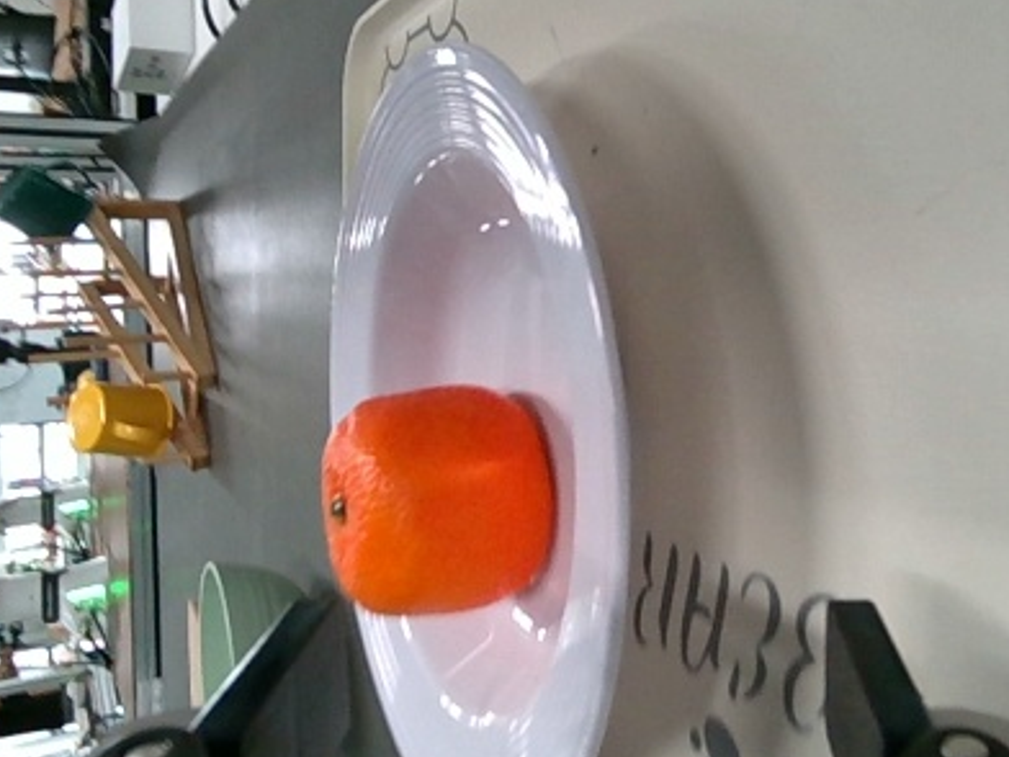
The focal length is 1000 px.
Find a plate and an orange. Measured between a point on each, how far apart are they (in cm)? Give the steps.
Plate: at (472, 269), depth: about 33.2 cm
Orange: at (444, 500), depth: about 26.7 cm
Gap across the image: about 6.4 cm
Depth gap = 33.2 - 26.7 = 6.5 cm
Total distance = sqrt(gap across the image^2 + depth gap^2) = sqrt(6.4^2 + 6.5^2) = 9.1 cm
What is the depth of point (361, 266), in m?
0.36
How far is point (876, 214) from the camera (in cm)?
17.7
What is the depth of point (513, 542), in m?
0.28
